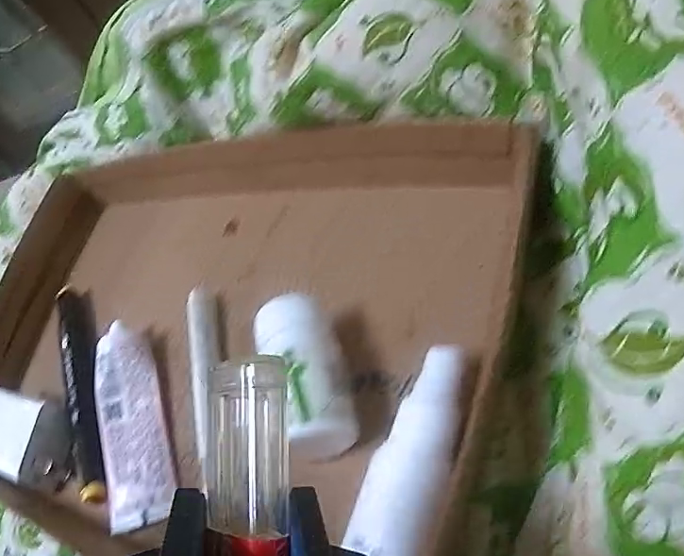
What is the range offset of the spot at pixel (182, 21) behind the spot at pixel (447, 33), in cm?
Answer: 6.7 centimeters
What is the range offset of the spot at pixel (79, 78) behind the spot at pixel (106, 140), in cm?
Answer: 112.2 centimeters
What is the range offset of the spot at pixel (51, 417) behind the spot at pixel (400, 62), in cm?
Answer: 4.0 centimeters
If I'm looking through this camera, how far away is the spot at pixel (155, 433), in cm?
Answer: 24.8 centimeters
Roughly how far is the spot at pixel (400, 62) from the spot at pixel (447, 33) in the actual scene, in cm?
Answer: 2.3 centimeters
how far is the spot at pixel (79, 78) from the spot at pixel (106, 140) in real life
(in cm)
Answer: 135.3 centimeters
